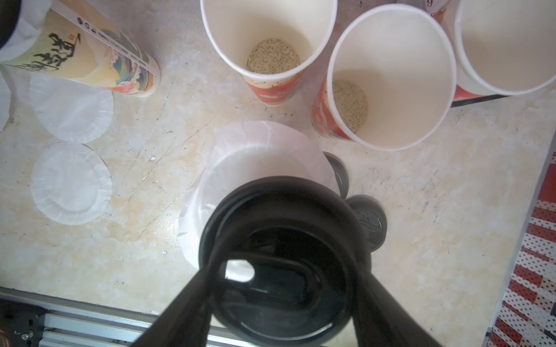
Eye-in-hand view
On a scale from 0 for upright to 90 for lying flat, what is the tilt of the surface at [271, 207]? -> 31 deg
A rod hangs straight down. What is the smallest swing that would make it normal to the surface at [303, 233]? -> 24 deg
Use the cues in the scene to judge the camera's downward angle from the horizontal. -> 83 deg
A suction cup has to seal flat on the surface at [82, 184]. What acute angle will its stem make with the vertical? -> 1 deg
